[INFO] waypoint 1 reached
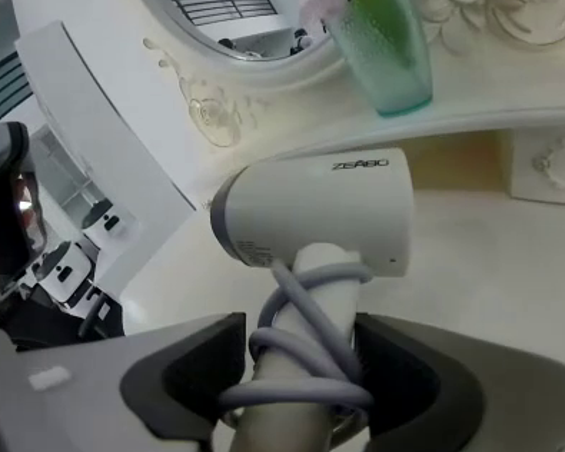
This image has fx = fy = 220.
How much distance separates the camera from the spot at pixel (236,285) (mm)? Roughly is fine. 262
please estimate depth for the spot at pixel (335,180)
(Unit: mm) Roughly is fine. 92
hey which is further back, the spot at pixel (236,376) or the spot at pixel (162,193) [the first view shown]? spot at pixel (162,193)
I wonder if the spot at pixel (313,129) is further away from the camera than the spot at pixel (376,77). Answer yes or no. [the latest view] Yes.
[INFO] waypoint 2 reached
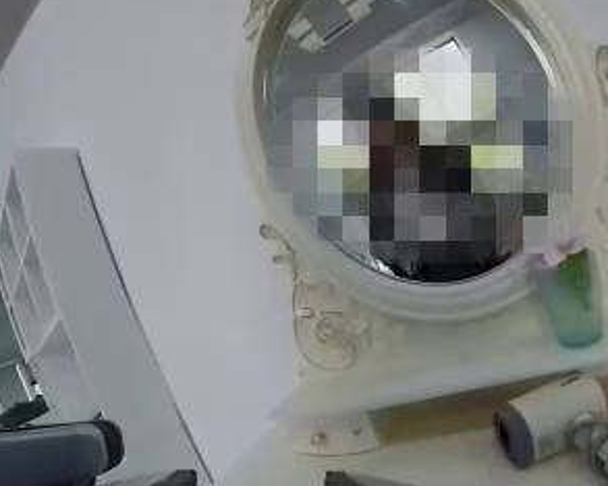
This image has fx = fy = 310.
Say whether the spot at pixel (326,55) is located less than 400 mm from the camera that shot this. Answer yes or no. No.
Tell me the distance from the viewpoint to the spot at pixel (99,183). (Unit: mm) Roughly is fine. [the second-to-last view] 1300
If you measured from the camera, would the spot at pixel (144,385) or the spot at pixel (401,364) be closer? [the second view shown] spot at pixel (401,364)
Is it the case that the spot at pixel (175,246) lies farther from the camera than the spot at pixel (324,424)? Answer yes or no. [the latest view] Yes.
